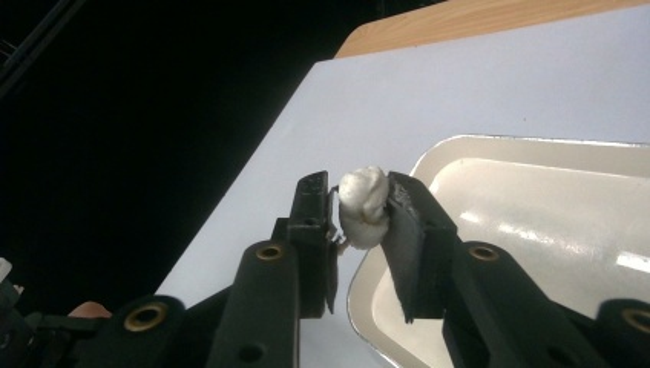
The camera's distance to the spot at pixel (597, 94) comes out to 0.20 m.
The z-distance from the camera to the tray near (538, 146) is 0.19 m.
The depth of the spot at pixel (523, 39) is 0.27 m.
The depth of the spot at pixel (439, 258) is 0.08 m.
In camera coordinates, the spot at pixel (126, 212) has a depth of 0.89 m.
